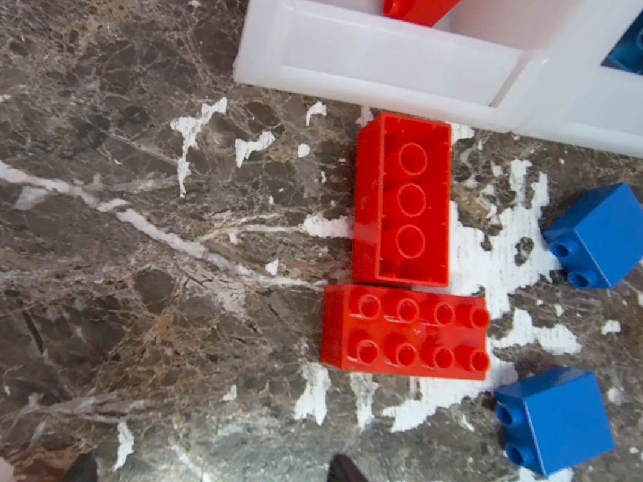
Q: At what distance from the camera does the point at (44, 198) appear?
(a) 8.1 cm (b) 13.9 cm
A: (b) 13.9 cm
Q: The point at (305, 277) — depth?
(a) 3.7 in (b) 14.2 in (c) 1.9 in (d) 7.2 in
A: (d) 7.2 in
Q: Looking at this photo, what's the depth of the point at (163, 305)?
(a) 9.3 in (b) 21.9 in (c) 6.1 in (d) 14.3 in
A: (c) 6.1 in
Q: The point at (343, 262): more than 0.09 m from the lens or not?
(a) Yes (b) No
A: (a) Yes
